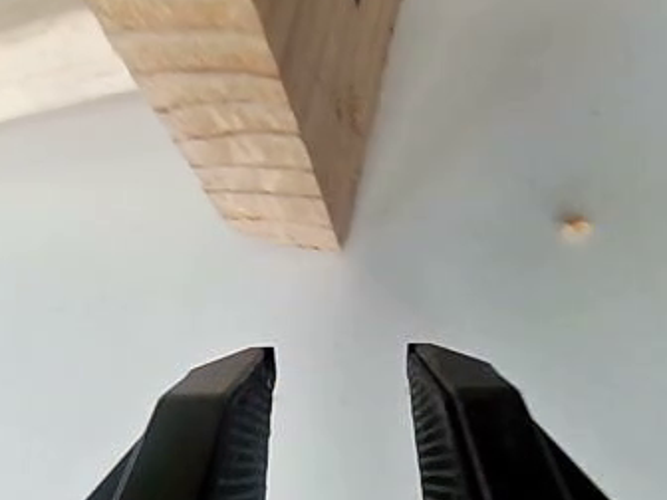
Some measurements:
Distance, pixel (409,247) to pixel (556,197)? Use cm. Close to 3.4 cm.
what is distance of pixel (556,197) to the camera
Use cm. Depth: 13.8 cm.
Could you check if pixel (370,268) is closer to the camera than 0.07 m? no
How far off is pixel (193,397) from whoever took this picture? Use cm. I'd estimate 7.2 cm.
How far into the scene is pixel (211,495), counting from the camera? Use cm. It's 6.0 cm away.
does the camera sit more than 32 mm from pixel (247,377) yes
